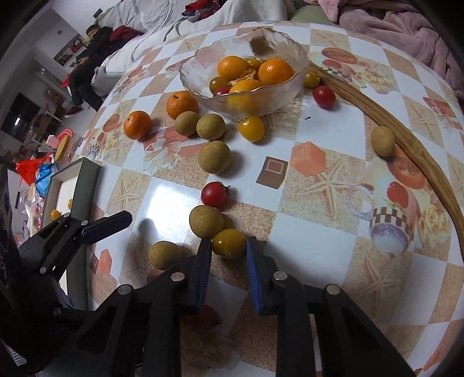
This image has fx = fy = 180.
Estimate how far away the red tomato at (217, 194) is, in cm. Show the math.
Physical size ≈ 2.1 cm
Edges: (202, 189), (228, 198)
Size in the image = √((228 - 202)² + (198 - 189)²) = 28 px
Depth = focal length × physical size / size in the image = 180 × 2.1 / 28 = 13.5 cm
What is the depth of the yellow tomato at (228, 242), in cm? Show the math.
Physical size ≈ 2.1 cm
Edges: (228, 228), (228, 259)
Size in the image = 259 - 228 = 31 px
Depth = focal length × physical size / size in the image = 180 × 2.1 / 31 = 12.2 cm
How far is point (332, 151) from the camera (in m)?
0.13
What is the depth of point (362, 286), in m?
0.09
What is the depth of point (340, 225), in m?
0.11
